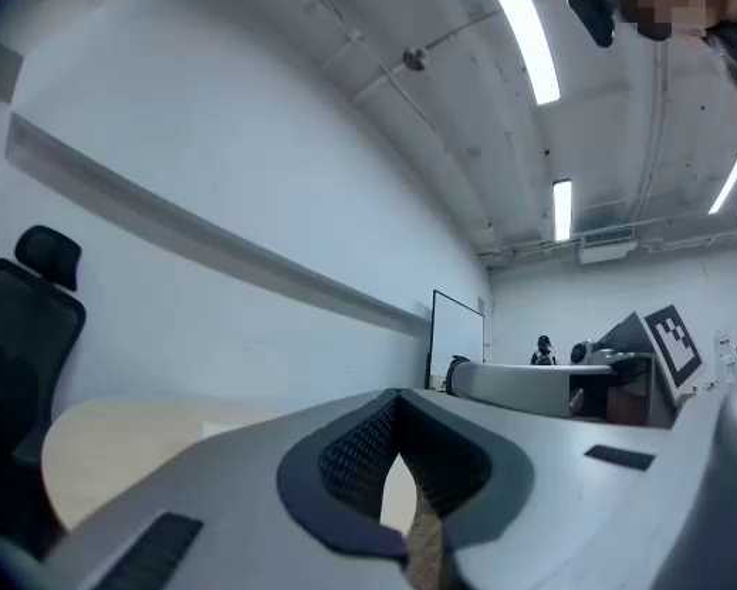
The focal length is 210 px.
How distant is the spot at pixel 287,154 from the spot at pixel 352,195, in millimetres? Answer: ~520 mm
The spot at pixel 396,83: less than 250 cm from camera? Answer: yes
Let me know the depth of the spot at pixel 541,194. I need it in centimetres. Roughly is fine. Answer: Close to 218 cm.
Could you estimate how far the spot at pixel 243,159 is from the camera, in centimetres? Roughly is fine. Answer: 90 cm, roughly.
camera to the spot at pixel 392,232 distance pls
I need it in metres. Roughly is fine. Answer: 1.72 m from the camera.
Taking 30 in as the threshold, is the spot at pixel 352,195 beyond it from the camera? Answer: yes
